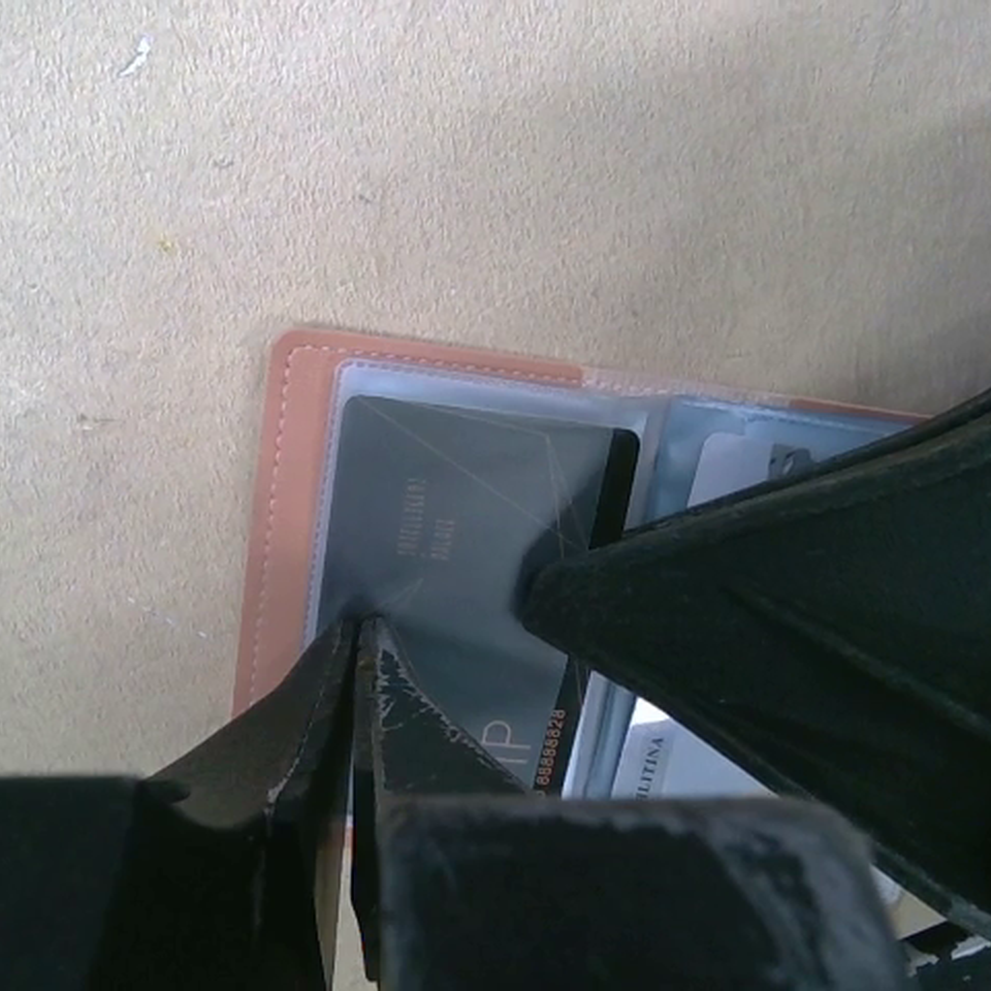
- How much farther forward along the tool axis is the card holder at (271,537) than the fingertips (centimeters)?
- Roughly 1.5 centimeters.
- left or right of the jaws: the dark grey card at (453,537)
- Right.
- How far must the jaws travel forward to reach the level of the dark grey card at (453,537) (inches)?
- Roughly 0.6 inches.
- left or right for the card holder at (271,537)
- Left.
